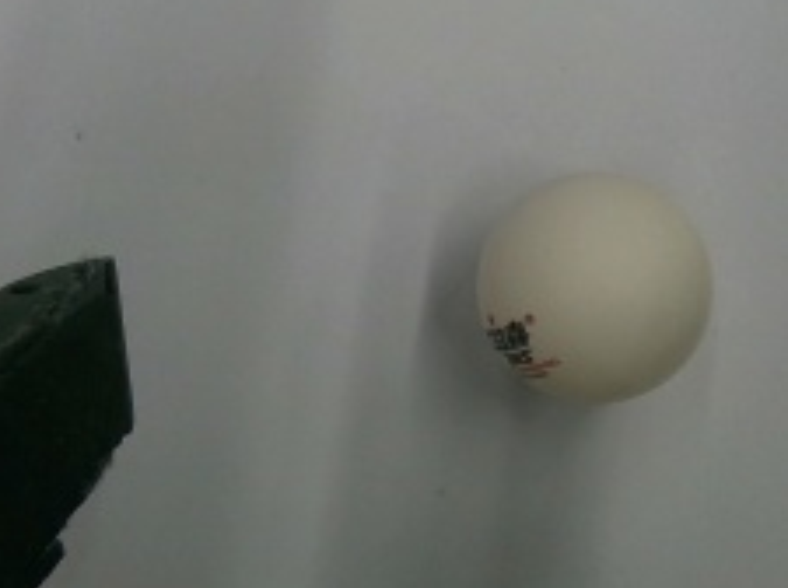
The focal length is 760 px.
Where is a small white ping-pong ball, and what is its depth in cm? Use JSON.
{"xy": [593, 288], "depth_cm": 11.9}
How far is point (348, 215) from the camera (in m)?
0.16
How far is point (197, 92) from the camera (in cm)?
16.6
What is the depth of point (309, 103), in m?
0.16
